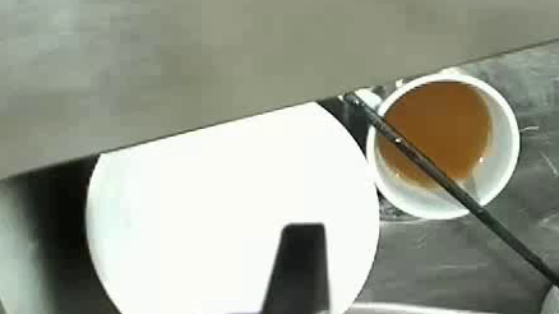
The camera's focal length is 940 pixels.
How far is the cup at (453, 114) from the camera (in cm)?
55.4
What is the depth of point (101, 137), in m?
0.395
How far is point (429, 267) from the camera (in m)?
0.641
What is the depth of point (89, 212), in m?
0.513
